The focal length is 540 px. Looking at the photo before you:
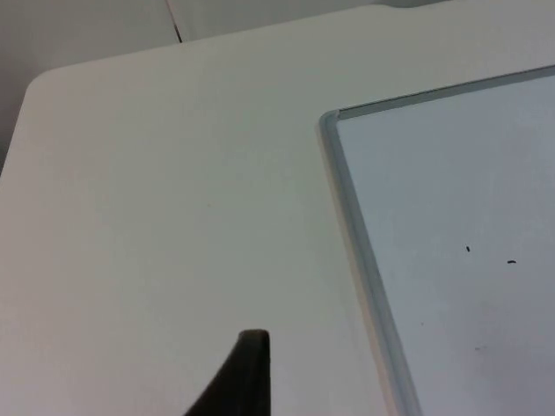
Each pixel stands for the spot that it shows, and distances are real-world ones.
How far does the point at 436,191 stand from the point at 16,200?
427mm

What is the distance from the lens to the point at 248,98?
0.633 m

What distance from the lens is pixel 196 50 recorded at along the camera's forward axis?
0.721 metres

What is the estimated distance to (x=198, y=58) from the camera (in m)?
0.707

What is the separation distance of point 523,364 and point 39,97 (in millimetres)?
628

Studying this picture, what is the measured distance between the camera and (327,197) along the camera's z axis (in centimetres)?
51.1

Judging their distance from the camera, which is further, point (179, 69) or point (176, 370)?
point (179, 69)

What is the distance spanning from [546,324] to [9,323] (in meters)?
0.434

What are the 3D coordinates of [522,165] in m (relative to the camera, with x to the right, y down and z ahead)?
(0.225, -0.039, 0.498)

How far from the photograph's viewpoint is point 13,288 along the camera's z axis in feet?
1.621

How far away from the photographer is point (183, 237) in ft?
1.653

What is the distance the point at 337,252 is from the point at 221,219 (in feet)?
0.390

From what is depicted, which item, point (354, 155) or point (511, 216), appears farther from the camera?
point (354, 155)

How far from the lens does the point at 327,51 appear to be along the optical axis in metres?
0.673

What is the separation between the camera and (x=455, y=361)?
15.24 inches

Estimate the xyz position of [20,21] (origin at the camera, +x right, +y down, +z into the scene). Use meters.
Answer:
(-0.321, -0.233, 0.688)

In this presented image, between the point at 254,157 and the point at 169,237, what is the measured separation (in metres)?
0.125

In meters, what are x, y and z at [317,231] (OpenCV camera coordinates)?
(0.036, 0.021, 0.485)

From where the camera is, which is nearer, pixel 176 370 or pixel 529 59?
pixel 176 370

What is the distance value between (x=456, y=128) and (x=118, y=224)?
0.348 meters

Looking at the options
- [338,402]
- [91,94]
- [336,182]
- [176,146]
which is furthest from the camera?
[91,94]

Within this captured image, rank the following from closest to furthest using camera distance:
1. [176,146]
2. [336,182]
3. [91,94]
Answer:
[336,182] → [176,146] → [91,94]

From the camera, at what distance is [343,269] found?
1.490ft
